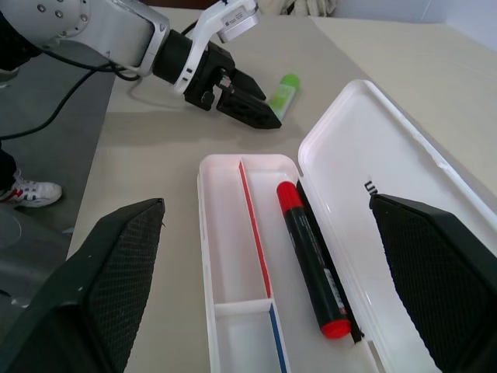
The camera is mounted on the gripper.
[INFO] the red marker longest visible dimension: 12.3 cm.
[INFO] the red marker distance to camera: 20.6 cm.
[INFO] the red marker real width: 1.6 cm.
